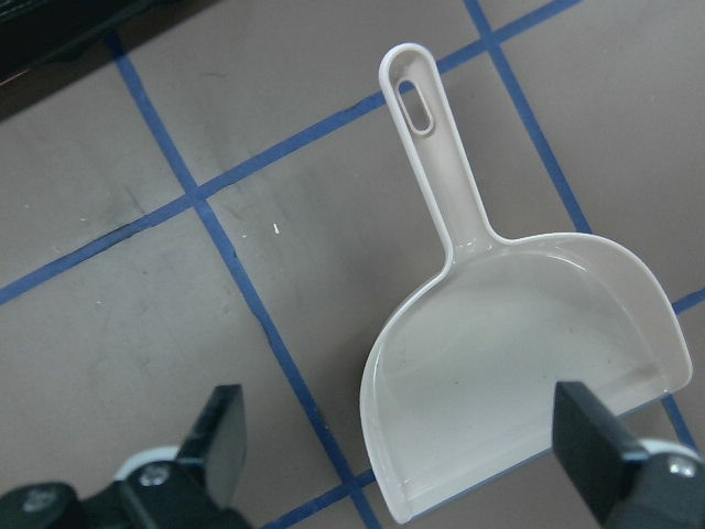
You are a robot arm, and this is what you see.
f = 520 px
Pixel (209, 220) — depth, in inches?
About 14.5 in.
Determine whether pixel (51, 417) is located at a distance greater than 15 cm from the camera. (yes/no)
Yes.
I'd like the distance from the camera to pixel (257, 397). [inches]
That's 14.7 in.
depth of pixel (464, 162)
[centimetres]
It's roughly 29.5 cm from the lens.
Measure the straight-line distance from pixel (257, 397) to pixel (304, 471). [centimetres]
roughly 6.4 cm
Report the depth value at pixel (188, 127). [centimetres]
About 36.5 cm.
